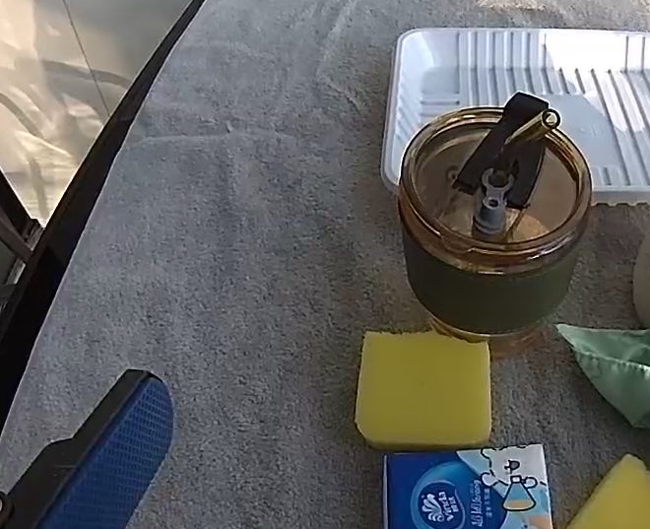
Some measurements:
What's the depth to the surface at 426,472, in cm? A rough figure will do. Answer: approx. 27 cm
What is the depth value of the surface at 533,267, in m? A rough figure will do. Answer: approx. 0.24 m
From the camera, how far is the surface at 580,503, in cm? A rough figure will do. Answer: approx. 26 cm
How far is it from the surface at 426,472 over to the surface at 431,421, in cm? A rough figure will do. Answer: approx. 3 cm
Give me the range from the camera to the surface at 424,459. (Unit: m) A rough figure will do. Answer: approx. 0.27 m
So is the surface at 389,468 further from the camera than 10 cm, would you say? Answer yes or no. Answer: yes
